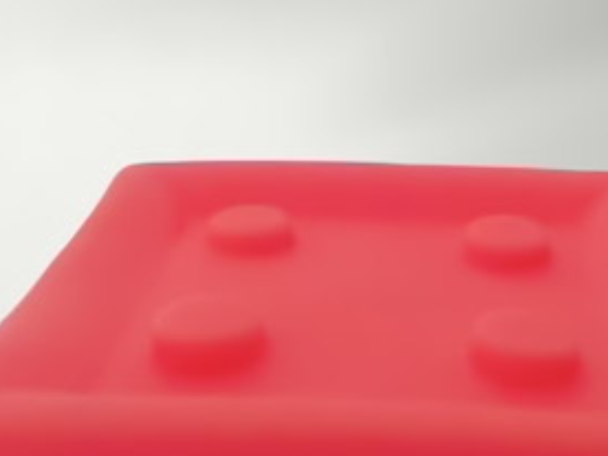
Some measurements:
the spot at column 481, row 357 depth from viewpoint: 7 cm
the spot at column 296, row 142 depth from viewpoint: 26 cm
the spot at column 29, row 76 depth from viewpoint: 26 cm
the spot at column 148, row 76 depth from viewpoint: 26 cm
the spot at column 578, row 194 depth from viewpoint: 10 cm
